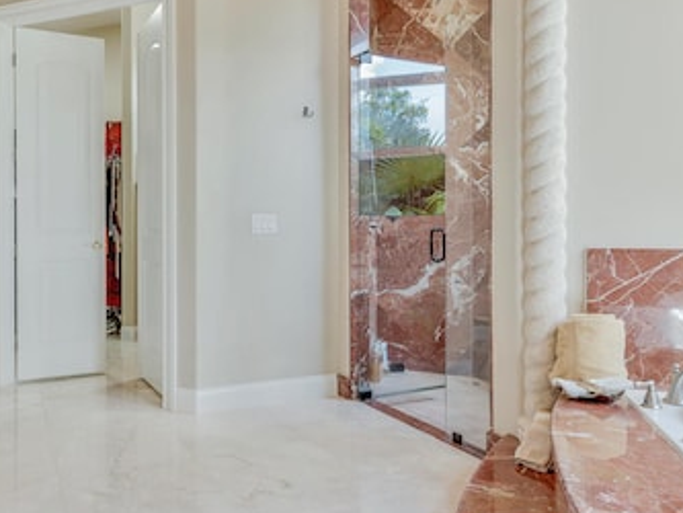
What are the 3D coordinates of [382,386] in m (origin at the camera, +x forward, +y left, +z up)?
(3.76, -0.23, -0.81)

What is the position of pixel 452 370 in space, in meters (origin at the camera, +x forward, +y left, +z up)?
(3.47, -0.60, -0.64)

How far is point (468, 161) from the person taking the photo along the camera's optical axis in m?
3.68

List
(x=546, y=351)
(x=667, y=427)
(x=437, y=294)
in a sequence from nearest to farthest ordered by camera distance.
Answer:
(x=667, y=427) < (x=546, y=351) < (x=437, y=294)

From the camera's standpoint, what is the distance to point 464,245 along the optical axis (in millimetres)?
3716

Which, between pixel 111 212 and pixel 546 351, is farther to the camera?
pixel 111 212

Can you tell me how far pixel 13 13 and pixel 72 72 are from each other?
1.60 feet

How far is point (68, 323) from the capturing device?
3.75m

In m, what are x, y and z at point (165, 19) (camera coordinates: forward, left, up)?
(3.16, 0.99, 1.32)

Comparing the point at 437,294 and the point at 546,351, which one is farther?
the point at 437,294

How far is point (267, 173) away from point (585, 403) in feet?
6.71

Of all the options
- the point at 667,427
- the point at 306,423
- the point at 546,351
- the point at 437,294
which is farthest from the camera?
the point at 437,294

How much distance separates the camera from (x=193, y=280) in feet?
10.4

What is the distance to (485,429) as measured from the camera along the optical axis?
2.90m

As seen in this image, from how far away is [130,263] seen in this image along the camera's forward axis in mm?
5175

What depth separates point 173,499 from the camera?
2.10 m

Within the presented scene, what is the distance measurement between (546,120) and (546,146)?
0.33 ft

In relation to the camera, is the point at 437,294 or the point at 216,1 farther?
the point at 437,294

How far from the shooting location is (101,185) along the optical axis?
12.8ft

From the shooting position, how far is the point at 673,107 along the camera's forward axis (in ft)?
7.67

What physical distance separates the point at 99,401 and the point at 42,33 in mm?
2368

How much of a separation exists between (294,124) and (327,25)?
634 millimetres

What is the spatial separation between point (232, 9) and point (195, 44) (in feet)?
1.03
